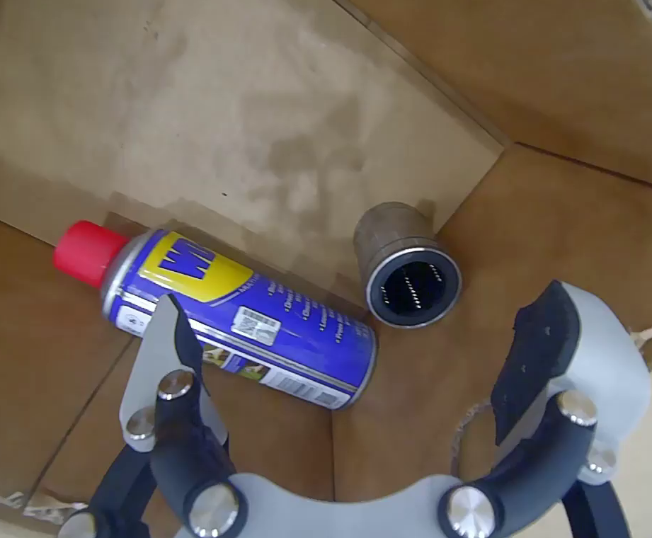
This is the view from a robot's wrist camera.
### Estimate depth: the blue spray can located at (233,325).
~200 millimetres

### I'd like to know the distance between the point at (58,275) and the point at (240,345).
~129 millimetres

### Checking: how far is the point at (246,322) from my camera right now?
~202 millimetres

